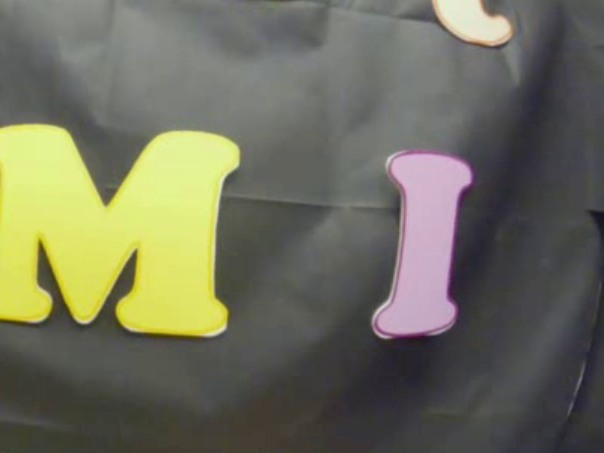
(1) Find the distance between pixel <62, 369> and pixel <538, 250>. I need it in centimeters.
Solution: 80.3 cm
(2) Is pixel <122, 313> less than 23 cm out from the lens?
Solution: no
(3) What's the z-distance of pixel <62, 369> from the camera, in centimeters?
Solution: 54.8 cm
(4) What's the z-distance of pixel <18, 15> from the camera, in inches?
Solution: 22.9 in
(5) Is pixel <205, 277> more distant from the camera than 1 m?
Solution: no
